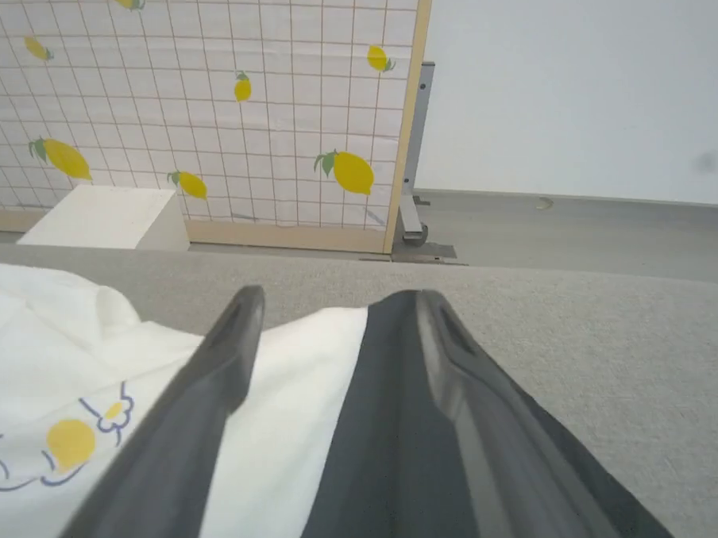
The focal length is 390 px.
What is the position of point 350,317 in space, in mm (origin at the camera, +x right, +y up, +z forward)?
(-5, -25, 203)

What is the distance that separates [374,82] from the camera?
2.183 ft

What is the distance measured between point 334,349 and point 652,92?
0.994m

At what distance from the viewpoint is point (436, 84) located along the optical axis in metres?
0.832

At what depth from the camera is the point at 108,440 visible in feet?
0.512

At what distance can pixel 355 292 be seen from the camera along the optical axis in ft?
0.974

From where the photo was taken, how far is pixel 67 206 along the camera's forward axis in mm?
731

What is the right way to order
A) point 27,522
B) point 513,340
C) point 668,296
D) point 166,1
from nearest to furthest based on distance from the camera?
point 27,522
point 513,340
point 668,296
point 166,1

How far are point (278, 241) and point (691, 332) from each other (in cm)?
73.5

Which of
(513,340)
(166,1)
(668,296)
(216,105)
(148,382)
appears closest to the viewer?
(148,382)

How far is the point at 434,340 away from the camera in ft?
0.294

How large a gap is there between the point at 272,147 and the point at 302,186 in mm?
98

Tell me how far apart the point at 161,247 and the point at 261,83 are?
0.363 m

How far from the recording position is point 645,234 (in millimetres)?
1066

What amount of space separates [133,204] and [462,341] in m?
0.823

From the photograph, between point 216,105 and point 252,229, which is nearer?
point 216,105

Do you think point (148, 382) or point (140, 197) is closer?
point (148, 382)

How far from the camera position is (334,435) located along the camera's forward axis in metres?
0.178

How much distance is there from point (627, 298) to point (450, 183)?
2.321 feet

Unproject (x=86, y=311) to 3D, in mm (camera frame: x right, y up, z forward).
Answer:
(-149, -24, 203)

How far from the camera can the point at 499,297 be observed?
12.12 inches

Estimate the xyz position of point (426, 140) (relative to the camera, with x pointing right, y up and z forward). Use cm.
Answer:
(15.3, 29.7, 91.4)
